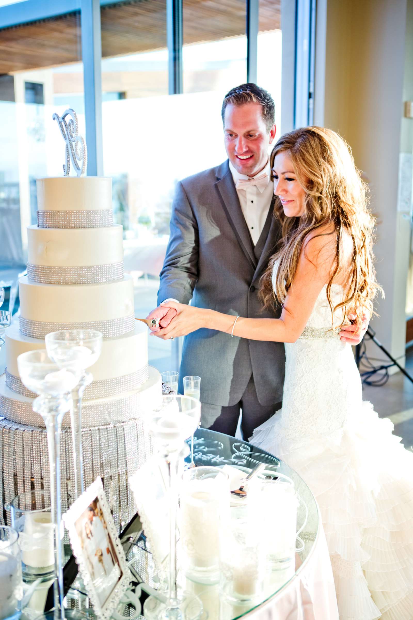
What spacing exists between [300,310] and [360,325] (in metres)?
0.26

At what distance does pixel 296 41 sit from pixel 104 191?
369 centimetres

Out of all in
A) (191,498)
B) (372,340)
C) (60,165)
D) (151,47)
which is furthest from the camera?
(372,340)

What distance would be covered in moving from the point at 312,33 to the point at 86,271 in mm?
3877

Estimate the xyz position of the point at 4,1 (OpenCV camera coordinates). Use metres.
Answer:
(-0.89, -1.35, 2.54)

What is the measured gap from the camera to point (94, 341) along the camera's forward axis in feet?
3.59

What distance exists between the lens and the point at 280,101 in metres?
4.52

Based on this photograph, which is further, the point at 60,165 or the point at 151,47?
the point at 151,47

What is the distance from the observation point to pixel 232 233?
226cm

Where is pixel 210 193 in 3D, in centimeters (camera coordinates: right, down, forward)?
(1, -46, 231)

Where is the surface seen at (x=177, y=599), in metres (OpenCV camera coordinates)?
(-0.05, 0.56, 1.12)

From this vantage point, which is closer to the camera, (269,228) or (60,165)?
(269,228)

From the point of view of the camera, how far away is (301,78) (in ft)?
14.9

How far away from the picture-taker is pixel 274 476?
5.15 ft

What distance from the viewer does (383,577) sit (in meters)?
1.73

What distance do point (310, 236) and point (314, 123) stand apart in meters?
3.11

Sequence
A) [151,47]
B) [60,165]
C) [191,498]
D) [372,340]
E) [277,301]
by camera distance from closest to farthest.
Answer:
[191,498], [277,301], [60,165], [151,47], [372,340]

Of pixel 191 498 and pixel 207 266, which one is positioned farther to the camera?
pixel 207 266

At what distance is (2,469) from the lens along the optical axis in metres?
1.29

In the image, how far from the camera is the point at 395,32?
4.75 metres

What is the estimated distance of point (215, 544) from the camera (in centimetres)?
119

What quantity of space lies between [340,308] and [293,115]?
298 cm

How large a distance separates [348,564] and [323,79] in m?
3.84
